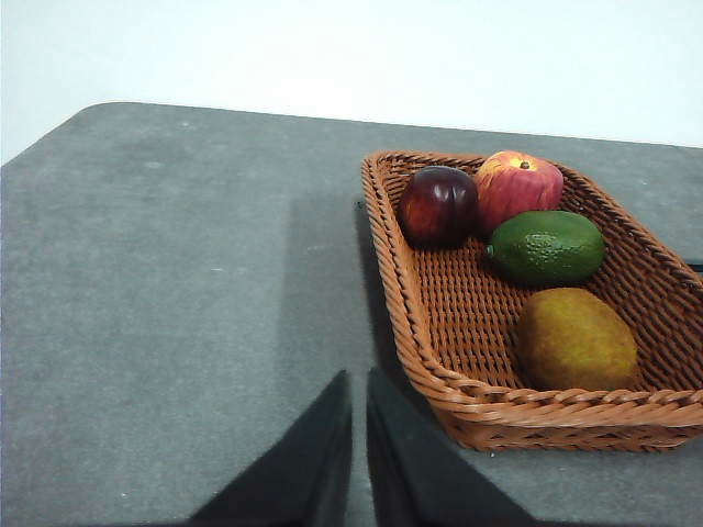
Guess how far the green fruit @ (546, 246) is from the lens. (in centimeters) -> 33.9 centimeters
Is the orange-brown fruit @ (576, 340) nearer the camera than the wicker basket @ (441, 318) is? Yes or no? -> yes
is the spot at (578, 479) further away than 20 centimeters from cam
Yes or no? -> yes
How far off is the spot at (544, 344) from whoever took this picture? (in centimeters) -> 26.3 centimeters
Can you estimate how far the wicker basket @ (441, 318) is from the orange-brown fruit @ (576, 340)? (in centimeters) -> 9.1 centimeters
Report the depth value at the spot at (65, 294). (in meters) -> 0.322 meters
